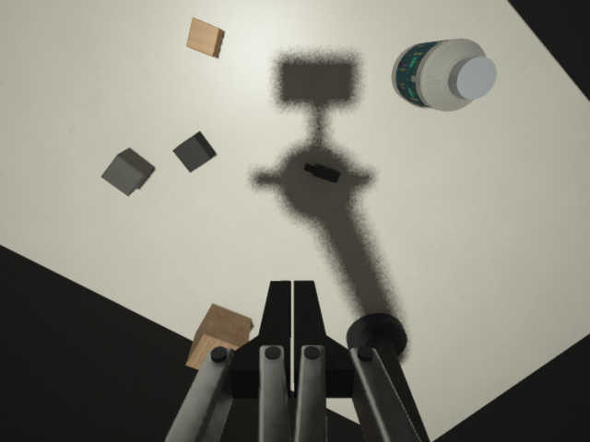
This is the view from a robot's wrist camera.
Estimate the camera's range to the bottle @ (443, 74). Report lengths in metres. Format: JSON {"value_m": 0.269}
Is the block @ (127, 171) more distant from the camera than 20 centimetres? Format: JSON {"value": true}
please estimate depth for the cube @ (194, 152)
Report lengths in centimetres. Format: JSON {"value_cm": 35.8}
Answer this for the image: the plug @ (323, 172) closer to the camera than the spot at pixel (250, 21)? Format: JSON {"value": false}
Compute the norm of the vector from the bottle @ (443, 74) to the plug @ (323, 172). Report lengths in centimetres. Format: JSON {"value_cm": 16.3}
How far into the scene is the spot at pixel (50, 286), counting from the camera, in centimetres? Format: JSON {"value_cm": 150.8}
